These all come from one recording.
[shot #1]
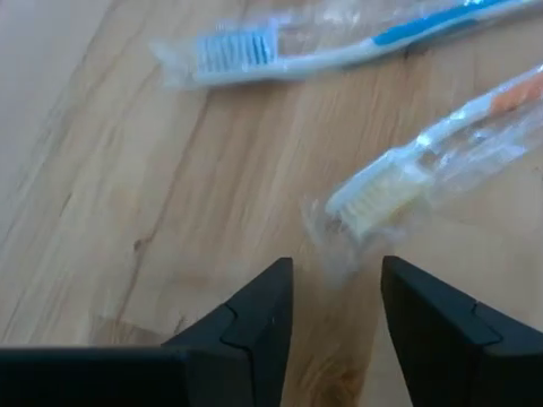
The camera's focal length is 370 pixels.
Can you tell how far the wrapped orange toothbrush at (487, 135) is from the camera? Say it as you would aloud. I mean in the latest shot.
One hundred twenty-two millimetres

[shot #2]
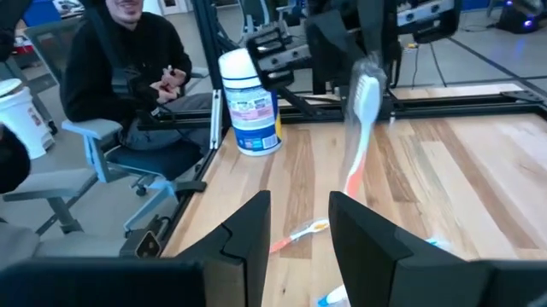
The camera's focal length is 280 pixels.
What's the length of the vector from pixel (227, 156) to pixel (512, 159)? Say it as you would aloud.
Five hundred sixty-six millimetres

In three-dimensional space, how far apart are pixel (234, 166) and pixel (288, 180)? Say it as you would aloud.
One hundred thirty-four millimetres

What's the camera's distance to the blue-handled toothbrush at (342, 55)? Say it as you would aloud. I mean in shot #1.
One hundred thirty-five millimetres

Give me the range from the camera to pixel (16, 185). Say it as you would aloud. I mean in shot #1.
One hundred thirty-seven millimetres

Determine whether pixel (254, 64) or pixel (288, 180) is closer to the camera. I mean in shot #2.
Pixel (254, 64)

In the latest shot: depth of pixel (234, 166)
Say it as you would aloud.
Six hundred three millimetres

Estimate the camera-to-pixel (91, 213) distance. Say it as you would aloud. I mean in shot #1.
One hundred thirty millimetres

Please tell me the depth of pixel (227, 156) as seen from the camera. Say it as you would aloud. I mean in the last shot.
Six hundred thirty-nine millimetres

